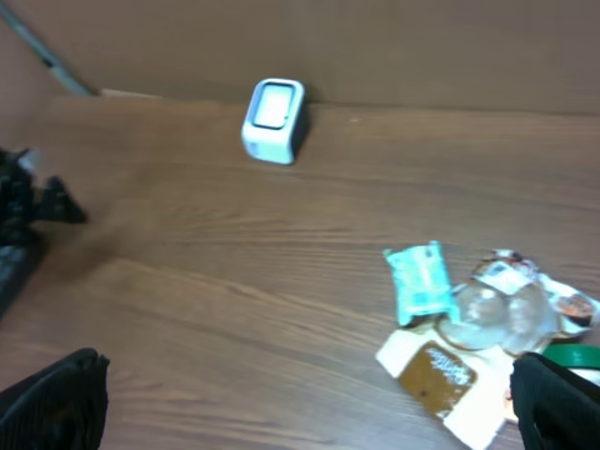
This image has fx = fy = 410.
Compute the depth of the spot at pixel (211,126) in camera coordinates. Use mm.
About 831 mm

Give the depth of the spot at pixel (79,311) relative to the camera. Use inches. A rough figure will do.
About 27 in

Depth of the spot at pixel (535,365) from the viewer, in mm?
About 83 mm

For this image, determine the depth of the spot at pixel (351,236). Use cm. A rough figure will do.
About 61 cm

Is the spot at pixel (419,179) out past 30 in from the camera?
No

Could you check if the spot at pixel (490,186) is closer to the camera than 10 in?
No

